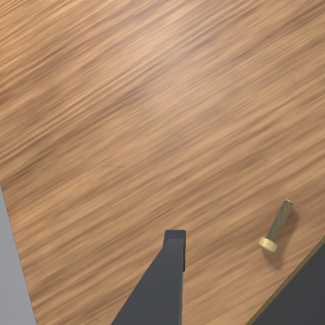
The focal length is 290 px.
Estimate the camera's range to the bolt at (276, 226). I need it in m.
around 0.197 m

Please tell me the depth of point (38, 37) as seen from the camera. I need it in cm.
around 35.0 cm

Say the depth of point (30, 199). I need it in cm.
around 28.3 cm

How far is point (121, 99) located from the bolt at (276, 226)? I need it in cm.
around 18.5 cm

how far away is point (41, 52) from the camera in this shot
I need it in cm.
around 34.0 cm

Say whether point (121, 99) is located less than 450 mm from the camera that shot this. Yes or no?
yes

